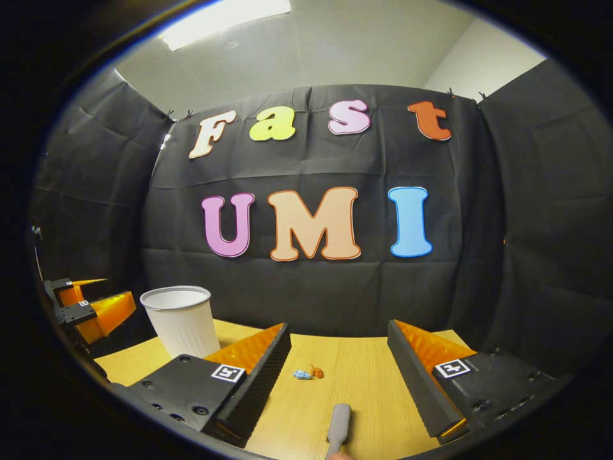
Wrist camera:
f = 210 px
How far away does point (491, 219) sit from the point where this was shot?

Approximately 57.8 cm.

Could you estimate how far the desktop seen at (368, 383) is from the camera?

It's about 38.8 cm away.

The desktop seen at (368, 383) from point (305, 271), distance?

47.6 cm or so.

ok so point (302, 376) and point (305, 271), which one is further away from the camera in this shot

Probably point (305, 271).

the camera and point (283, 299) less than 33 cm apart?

nope

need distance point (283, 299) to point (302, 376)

My estimate is 35.1 cm.

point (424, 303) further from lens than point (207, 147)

nope

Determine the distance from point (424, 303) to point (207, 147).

121.3 cm

